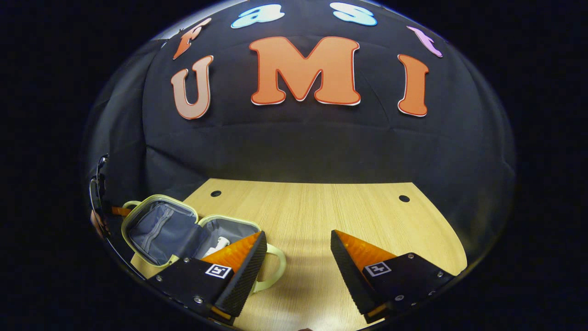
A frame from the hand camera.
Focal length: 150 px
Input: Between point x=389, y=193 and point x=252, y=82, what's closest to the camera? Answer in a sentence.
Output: Of point x=252, y=82 and point x=389, y=193, the one nearer the lens is point x=252, y=82.
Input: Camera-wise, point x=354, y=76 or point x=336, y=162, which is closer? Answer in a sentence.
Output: Between point x=354, y=76 and point x=336, y=162, the one that comes first in depth is point x=354, y=76.
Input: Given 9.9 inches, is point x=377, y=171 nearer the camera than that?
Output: no
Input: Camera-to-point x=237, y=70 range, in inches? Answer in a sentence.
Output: Point x=237, y=70 lies at roughly 14.4 inches from the camera.
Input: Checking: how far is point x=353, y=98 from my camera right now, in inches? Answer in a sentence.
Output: Point x=353, y=98 is at a depth of 15.7 inches.
